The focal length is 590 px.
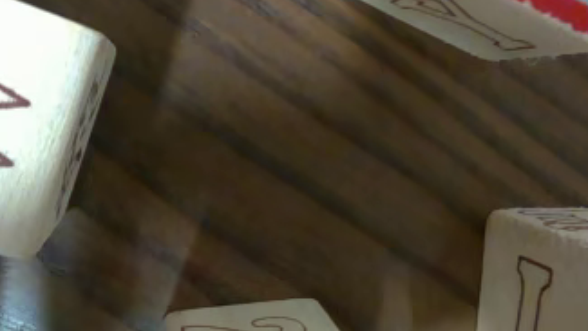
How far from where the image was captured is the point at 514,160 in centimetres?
11.4

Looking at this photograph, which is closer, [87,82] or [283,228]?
[87,82]

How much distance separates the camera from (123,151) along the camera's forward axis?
0.323ft

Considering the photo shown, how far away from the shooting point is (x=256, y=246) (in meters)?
0.105

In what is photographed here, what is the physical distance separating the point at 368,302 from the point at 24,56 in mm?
75

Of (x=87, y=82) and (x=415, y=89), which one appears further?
(x=415, y=89)

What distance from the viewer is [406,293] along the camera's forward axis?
0.370ft

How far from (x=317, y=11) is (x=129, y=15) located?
1.23 inches

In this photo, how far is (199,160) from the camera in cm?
10.1

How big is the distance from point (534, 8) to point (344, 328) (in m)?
0.063

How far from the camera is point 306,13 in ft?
0.336

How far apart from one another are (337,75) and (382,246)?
3.2 cm

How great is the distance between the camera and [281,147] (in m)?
0.104

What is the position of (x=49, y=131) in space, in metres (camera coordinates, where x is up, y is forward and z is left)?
(0.004, 0.067, 0.029)

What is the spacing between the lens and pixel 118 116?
0.320ft

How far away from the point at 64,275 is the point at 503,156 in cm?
8.2

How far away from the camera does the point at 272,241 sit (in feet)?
0.347

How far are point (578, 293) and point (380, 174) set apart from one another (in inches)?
1.42

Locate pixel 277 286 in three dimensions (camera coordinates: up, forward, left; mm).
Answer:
(-22, 107, 3)

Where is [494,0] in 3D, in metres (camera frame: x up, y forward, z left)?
(0.020, 0.080, -0.025)
